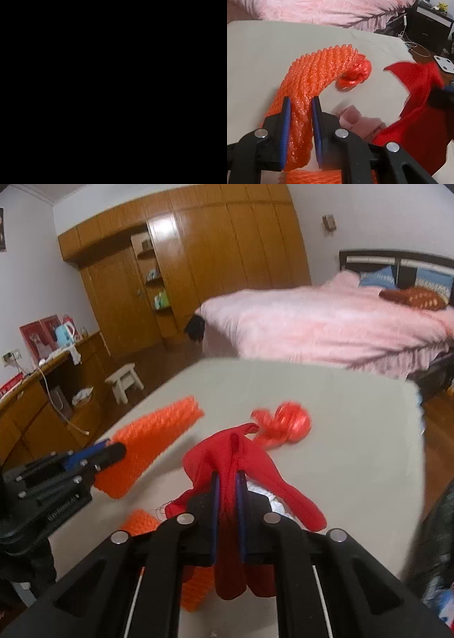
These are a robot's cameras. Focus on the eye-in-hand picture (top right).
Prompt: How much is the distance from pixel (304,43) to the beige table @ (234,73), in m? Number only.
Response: 0.187

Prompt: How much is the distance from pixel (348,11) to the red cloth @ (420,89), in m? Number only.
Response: 0.755

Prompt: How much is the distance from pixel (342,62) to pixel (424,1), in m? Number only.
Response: 2.252

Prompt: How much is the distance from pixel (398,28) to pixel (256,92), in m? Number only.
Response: 1.725

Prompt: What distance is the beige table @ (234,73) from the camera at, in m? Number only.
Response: 0.269

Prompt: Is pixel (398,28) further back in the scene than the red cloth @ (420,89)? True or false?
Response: True.

